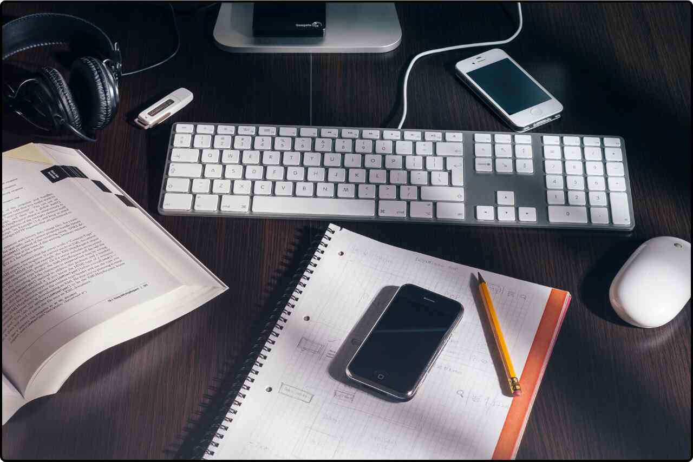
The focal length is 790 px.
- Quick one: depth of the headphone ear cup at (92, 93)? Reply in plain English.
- Maybe 721 mm.
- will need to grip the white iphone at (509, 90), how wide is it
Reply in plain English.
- Roughly 51 mm.
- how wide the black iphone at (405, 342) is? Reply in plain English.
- The black iphone at (405, 342): about 56 mm.
